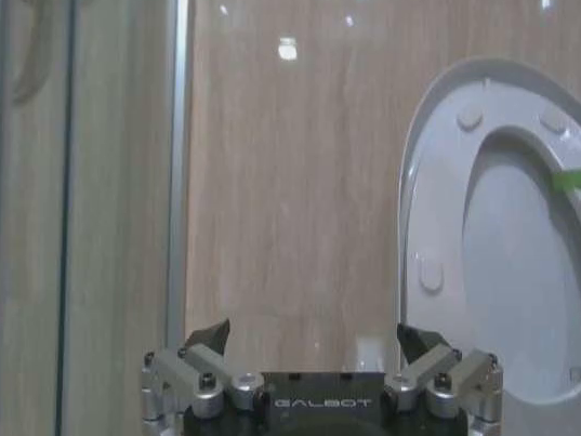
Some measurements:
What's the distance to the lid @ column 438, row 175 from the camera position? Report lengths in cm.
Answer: approx. 53.3 centimetres
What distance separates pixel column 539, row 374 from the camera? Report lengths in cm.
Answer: approx. 51.9 centimetres
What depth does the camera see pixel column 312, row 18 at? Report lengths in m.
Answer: approx. 0.845 metres
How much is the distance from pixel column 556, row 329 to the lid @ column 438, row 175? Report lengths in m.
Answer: approx. 0.257 metres
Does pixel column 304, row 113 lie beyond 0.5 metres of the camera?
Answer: yes
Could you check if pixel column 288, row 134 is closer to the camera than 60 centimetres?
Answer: no
